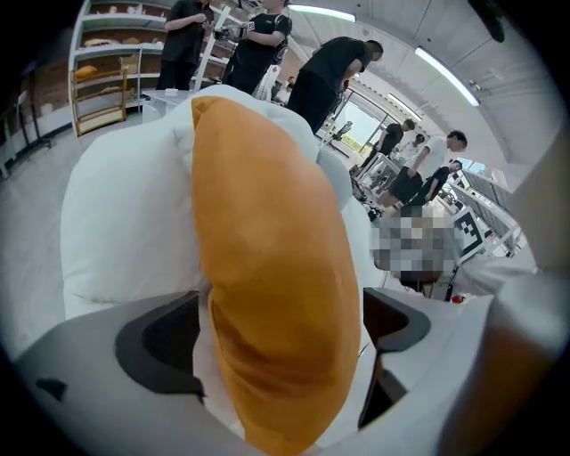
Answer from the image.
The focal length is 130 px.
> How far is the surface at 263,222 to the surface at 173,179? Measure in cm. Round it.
15 cm
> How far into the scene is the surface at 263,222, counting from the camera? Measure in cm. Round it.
11 cm
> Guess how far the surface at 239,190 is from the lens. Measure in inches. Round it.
5 in
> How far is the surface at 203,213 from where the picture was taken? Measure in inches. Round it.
5 in
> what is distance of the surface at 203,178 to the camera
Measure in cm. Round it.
13 cm
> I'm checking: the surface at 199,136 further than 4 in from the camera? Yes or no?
yes
